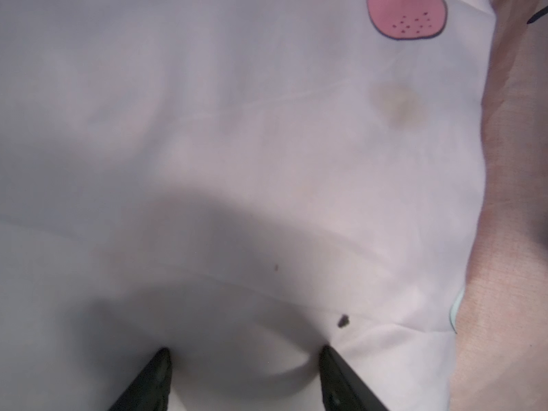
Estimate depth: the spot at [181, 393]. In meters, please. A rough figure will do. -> Estimated at 0.09m.
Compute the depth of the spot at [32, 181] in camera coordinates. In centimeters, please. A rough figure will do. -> The spot at [32, 181] sits about 7cm away.
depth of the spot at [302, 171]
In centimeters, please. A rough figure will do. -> 9cm.
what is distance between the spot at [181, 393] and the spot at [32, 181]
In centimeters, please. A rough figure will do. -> My estimate is 9cm.
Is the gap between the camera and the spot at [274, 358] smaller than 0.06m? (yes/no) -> No
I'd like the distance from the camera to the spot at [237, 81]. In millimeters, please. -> It's 84mm away.
